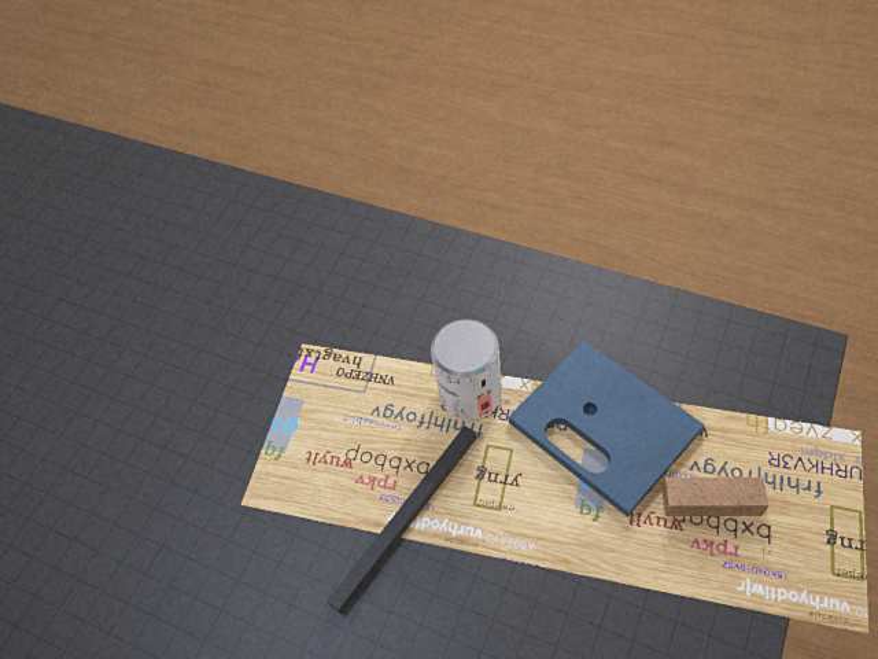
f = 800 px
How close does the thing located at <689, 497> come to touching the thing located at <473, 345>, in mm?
205 mm
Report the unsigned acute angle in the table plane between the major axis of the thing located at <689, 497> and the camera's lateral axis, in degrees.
2°
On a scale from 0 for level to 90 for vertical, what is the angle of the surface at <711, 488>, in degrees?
0°
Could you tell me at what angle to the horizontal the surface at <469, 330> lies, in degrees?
0°
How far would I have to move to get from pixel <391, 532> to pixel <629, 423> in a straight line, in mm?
290 mm
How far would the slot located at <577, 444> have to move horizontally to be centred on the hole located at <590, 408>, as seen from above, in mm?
48 mm
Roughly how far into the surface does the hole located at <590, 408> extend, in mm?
11 mm
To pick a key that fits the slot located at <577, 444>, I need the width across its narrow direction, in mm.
33 mm
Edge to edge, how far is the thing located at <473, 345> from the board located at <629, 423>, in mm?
22 mm
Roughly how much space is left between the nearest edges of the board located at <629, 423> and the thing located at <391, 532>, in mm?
42 mm
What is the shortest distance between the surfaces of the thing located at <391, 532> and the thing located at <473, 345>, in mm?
13 mm
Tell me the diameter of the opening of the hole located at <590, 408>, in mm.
17 mm
